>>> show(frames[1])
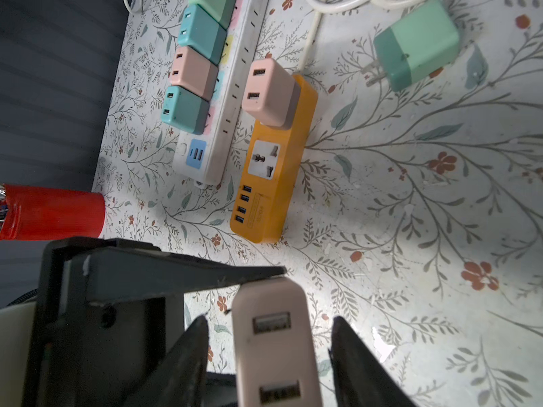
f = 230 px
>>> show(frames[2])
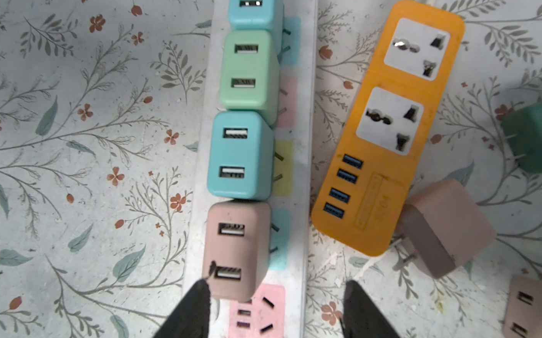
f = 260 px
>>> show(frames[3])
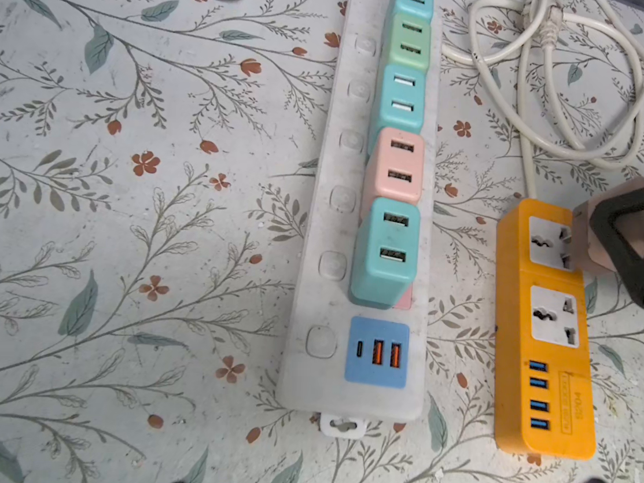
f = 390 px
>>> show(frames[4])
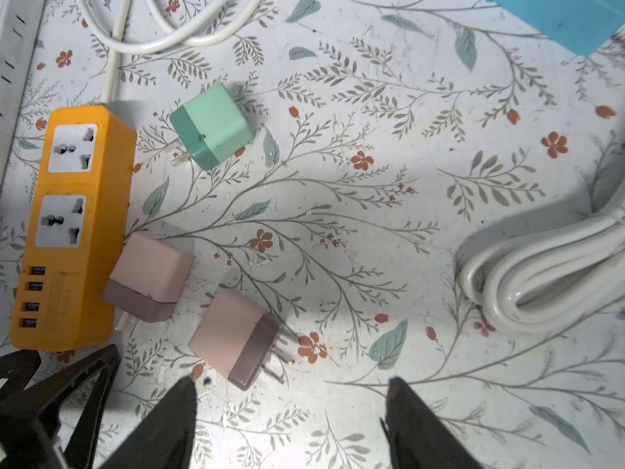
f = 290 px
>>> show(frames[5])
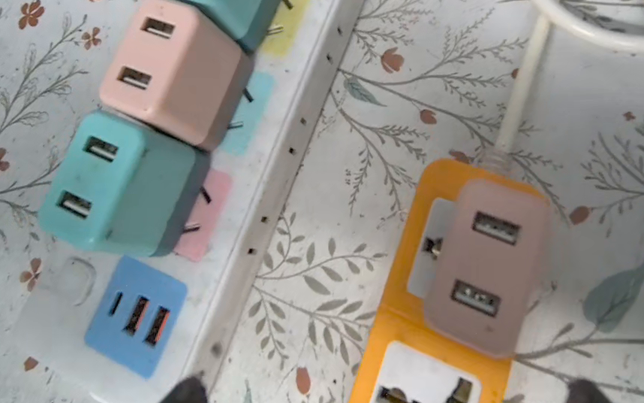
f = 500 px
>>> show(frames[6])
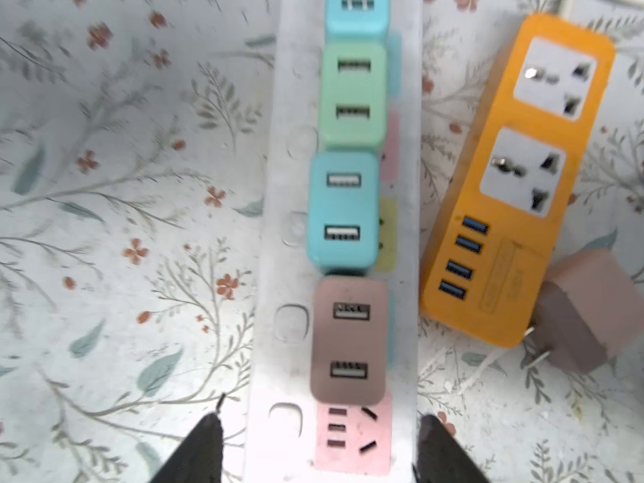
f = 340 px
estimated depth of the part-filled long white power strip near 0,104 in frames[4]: 21.9 cm
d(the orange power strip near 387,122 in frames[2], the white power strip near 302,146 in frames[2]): 5.9 cm
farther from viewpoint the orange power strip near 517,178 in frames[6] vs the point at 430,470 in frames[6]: The orange power strip near 517,178 in frames[6]
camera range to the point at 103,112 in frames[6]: 21.6 cm
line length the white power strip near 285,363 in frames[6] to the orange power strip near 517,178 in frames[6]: 14.0 cm
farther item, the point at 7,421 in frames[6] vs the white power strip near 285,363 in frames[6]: The point at 7,421 in frames[6]
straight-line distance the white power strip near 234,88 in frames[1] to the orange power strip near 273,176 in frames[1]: 13.3 cm
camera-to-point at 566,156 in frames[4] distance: 20.6 cm
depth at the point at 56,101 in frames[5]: 28.4 cm
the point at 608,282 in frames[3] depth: 27.5 cm
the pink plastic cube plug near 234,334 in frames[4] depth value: 17.1 cm
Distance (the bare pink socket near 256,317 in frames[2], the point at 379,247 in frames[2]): 8.4 cm
